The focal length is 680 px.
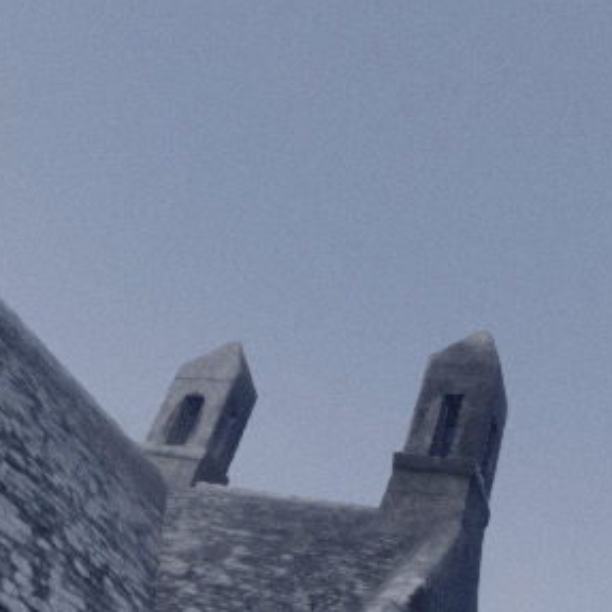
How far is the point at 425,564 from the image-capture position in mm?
9030

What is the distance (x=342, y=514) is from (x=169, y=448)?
181 inches

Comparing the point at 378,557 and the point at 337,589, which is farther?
the point at 378,557

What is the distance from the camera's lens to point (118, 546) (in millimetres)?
7899

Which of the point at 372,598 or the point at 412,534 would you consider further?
the point at 412,534

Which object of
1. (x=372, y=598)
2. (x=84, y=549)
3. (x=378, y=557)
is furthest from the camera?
(x=378, y=557)

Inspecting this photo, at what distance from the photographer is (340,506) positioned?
1220 centimetres

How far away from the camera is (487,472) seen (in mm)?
12409

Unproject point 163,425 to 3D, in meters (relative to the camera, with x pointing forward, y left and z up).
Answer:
(15.03, 3.25, -2.76)

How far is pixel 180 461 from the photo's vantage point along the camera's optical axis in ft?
45.9

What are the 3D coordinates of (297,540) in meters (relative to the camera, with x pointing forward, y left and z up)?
(10.26, 0.12, -3.69)

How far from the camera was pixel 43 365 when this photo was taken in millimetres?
10525

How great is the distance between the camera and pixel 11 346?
373 inches

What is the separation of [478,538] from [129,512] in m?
5.81

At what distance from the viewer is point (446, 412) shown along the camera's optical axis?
12743mm

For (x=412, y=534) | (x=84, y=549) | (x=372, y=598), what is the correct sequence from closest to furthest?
(x=84, y=549) < (x=372, y=598) < (x=412, y=534)

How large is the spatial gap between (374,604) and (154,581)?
289 centimetres

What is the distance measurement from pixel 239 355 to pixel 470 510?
281 inches

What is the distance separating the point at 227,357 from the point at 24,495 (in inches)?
397

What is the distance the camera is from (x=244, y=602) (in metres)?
7.99

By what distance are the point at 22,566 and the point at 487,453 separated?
30.8ft

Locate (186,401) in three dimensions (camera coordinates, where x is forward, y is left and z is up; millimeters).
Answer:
(15533, 2786, -2293)
